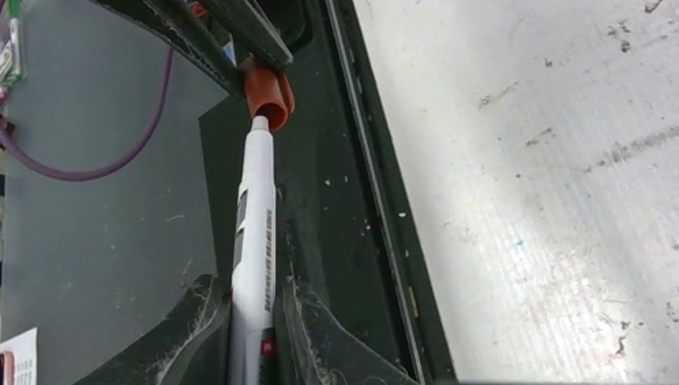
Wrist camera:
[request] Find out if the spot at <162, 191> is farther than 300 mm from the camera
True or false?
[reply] True.
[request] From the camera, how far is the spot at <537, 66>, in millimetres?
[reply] About 320 mm from the camera.
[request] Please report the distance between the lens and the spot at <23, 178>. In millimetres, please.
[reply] It's 676 mm away.
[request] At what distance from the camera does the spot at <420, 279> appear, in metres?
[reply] The spot at <420, 279> sits about 0.334 m away.
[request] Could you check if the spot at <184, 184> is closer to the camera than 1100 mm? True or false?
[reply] True.
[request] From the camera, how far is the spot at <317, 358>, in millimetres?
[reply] It's 89 mm away.
